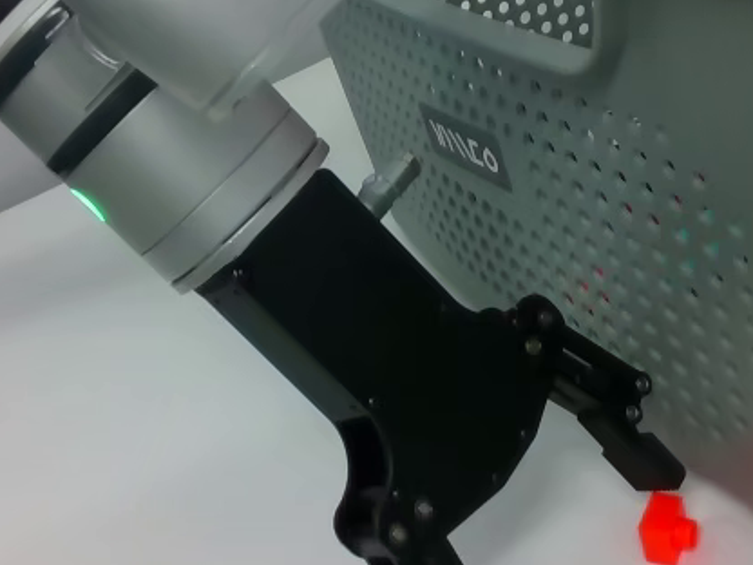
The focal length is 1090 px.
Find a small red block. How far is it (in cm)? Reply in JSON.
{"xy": [665, 527], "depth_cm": 32.8}
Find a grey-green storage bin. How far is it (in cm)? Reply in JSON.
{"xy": [558, 42], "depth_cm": 28.4}
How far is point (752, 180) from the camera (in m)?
0.244
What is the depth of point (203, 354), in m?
0.504
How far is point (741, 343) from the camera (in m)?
0.282
